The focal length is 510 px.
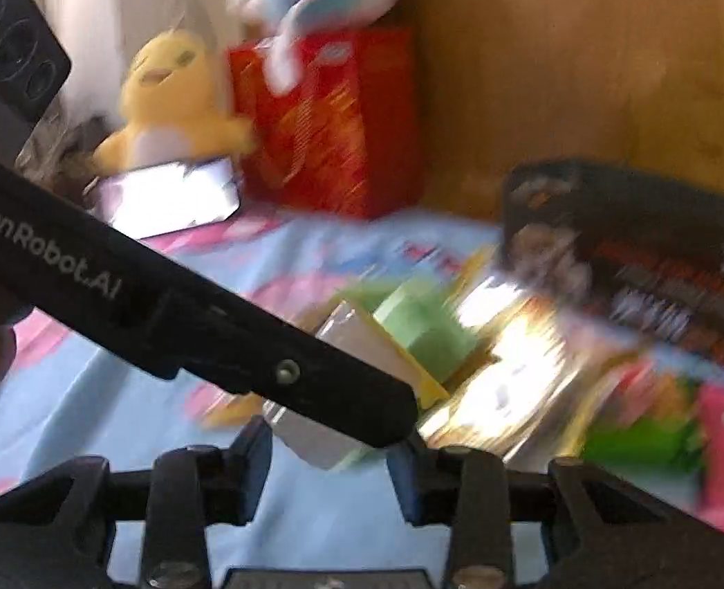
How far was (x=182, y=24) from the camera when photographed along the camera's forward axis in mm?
749

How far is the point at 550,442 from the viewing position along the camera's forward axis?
194 millimetres

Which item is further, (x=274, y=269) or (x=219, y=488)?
(x=274, y=269)

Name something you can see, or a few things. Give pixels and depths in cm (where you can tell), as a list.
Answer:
- cartoon bedsheet [77,429]: 24.9 cm
- cup [312,450]
- red bag [333,124]: 50.5 cm
- gold packet [520,374]: 20.2 cm
- yellow plush [167,97]: 49.6 cm
- phone [174,194]: 53.4 cm

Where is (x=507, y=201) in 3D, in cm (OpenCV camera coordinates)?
(10.4, -6.6, 35.1)

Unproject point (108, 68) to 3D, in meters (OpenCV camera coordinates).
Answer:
(-0.427, -0.391, 0.738)

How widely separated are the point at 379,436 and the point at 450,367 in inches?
4.70

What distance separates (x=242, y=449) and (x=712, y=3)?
46.0 cm

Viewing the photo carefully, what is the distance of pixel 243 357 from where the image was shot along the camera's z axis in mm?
94

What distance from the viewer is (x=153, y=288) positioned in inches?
3.40

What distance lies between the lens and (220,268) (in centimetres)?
44.0

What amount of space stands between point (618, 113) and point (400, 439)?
43.7 centimetres

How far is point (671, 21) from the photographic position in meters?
0.333

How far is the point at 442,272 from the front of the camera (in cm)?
40.3

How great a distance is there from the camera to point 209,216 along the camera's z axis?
55.2 centimetres

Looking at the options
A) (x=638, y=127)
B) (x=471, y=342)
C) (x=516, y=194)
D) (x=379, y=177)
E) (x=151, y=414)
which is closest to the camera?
(x=471, y=342)

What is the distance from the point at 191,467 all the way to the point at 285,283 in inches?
12.75

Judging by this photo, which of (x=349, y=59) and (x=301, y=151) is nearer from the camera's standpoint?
(x=349, y=59)
